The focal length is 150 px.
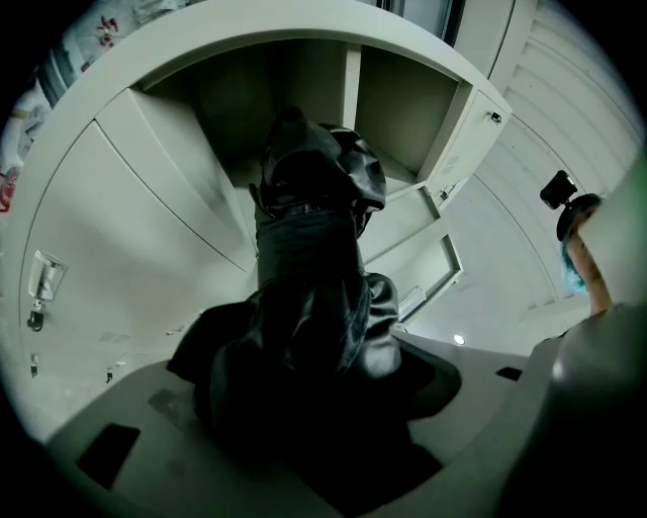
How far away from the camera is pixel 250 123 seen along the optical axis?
1.062 ft

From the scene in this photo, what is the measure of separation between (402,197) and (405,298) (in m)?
0.224

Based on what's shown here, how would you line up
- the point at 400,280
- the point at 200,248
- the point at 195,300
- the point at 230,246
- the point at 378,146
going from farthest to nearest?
the point at 378,146
the point at 400,280
the point at 195,300
the point at 230,246
the point at 200,248

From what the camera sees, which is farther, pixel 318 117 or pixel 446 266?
pixel 446 266

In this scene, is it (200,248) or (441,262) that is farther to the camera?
(441,262)

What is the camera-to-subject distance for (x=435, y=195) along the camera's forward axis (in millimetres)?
406

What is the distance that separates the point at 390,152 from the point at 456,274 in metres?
0.371

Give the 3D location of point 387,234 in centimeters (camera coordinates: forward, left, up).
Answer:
(29.1, -12.5, 4.9)

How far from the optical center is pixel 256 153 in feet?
1.295

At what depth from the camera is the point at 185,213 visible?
0.109 m

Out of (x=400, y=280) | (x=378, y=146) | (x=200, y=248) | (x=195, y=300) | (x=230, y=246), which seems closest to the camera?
(x=200, y=248)

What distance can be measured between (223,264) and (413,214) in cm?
37.9

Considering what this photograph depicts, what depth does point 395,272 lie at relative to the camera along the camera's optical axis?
11.51 inches

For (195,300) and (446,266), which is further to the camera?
(446,266)

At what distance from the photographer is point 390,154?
361 mm

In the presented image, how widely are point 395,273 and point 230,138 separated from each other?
560 mm

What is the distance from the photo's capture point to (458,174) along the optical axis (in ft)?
1.246

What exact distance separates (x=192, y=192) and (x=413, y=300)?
15.16 inches

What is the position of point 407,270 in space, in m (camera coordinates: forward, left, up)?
(0.298, -0.175, -0.026)

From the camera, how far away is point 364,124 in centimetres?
37.4

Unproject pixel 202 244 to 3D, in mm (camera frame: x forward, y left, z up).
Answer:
(147, 140, 16)

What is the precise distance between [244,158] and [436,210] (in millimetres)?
556

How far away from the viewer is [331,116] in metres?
0.178
